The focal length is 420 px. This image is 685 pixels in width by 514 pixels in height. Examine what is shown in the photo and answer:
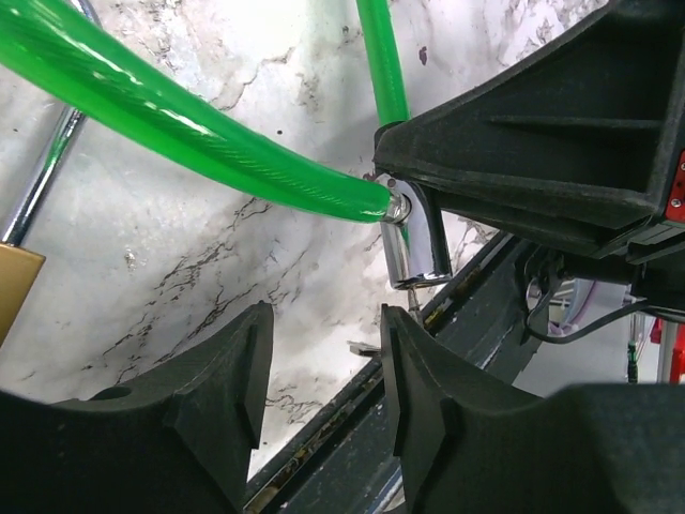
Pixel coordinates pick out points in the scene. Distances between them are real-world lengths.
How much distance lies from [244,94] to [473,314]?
0.235 metres

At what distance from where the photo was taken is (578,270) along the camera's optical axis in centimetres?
40.6

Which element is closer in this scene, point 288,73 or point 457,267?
point 288,73

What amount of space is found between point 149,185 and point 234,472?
0.092 meters

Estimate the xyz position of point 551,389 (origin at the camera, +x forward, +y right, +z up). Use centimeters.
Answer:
(47.1, 23.3, -14.4)

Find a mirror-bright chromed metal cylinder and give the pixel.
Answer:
(413, 242)

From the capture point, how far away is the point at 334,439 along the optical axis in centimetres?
22.8

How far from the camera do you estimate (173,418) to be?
66 mm

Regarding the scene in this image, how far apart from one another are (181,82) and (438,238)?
0.330ft

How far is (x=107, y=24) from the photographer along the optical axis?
12.2 cm

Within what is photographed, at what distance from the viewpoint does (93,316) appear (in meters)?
0.131

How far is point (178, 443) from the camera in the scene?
0.068 meters

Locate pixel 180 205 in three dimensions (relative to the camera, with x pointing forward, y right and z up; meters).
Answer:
(0.145, -0.058, 0.020)

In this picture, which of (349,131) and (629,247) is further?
(349,131)

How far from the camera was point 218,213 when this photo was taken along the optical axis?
0.156 meters

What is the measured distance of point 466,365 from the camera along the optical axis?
0.092 metres

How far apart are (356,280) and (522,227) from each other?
3.50 inches

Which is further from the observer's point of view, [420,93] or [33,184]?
[420,93]
